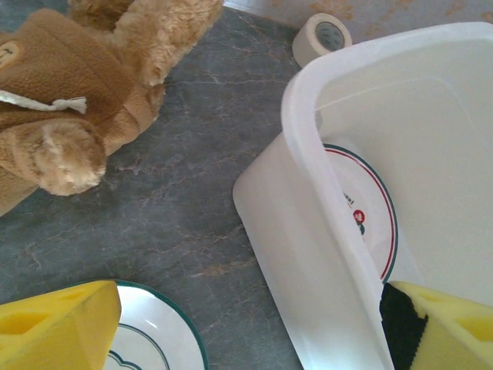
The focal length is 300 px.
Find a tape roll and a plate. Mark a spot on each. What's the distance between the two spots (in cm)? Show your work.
Tape roll: pixel (324, 35), depth ≈ 36.9 cm
Plate: pixel (367, 196), depth ≈ 35.9 cm
Gap across the image ≈ 20.3 cm
Depth gap = 36.9 - 35.9 = 1.0 cm
Straight-line distance = √(gap across the image² + depth gap²) = √(20.3² + 1.0²) = 20.3 cm
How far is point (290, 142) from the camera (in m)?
0.150
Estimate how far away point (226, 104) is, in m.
0.340
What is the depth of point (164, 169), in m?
0.300
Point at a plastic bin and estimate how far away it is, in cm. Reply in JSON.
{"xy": [404, 99], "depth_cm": 29.6}
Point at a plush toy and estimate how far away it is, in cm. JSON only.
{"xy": [82, 75], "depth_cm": 19.8}
